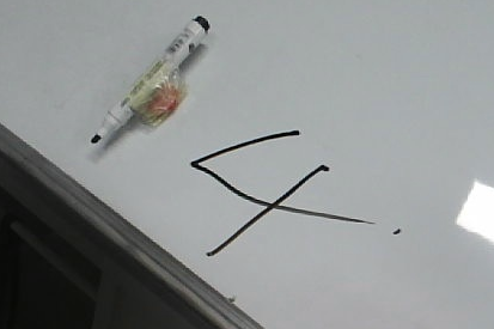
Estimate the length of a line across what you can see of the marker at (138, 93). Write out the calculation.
Actual size ≈ 13.0 cm
Edges: (94, 143), (206, 19)
Size in pixels = √((206 − 94)² + (143 − 19)²) = 167 px
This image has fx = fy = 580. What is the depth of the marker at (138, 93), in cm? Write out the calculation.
Depth = focal length × actual size ÷ size in pixels = 580 × 13.0 ÷ 167 = 45.1 cm
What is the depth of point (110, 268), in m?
0.505
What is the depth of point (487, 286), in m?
0.357
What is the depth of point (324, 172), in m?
0.411
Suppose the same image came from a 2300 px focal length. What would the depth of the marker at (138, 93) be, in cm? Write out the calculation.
Depth = focal length × actual size ÷ size in pixels = 2300 × 13.0 ÷ 167 = 179.0 cm
